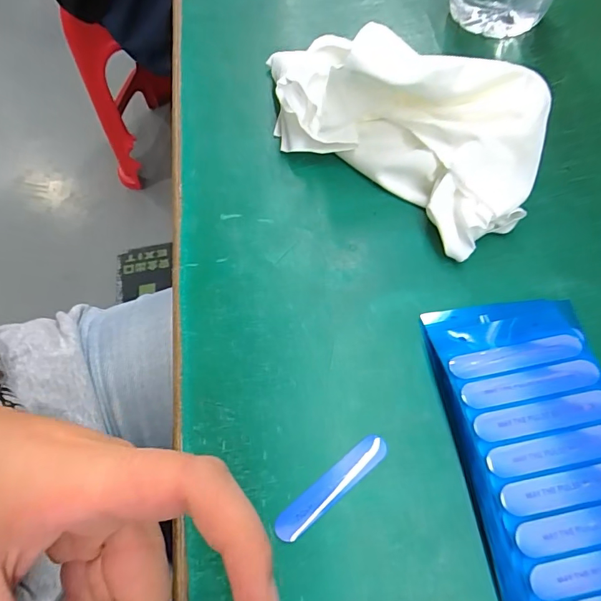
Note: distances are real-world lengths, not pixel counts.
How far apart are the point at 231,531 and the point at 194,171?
0.18m

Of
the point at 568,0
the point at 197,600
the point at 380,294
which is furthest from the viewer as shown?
the point at 568,0

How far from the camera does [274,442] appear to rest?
0.17m

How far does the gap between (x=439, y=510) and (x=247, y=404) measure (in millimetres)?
82

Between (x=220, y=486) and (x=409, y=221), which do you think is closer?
(x=220, y=486)

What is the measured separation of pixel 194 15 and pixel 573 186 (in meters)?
0.27

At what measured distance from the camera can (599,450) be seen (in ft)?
0.48

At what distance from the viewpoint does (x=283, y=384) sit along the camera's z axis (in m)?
0.18

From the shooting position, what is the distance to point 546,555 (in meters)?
0.14

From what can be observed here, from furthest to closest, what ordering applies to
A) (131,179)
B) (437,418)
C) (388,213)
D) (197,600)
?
(131,179)
(388,213)
(437,418)
(197,600)

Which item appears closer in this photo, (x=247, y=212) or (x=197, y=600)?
(x=197, y=600)

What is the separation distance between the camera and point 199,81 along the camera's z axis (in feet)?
0.88

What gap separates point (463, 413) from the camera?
15.7 cm

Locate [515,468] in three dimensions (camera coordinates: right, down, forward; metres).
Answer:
(0.073, 0.057, 0.146)

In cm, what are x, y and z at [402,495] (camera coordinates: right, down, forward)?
(3.7, 7.2, 15.9)

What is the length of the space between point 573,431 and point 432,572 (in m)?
0.07

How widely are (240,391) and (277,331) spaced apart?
0.03m

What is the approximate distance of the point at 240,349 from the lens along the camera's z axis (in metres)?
0.19

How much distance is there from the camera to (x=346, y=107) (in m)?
0.21

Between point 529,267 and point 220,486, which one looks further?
point 529,267

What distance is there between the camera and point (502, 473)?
0.15 m

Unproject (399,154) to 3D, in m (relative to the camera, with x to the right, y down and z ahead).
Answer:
(0.049, -0.072, 0.213)

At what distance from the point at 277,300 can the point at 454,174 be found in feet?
0.32
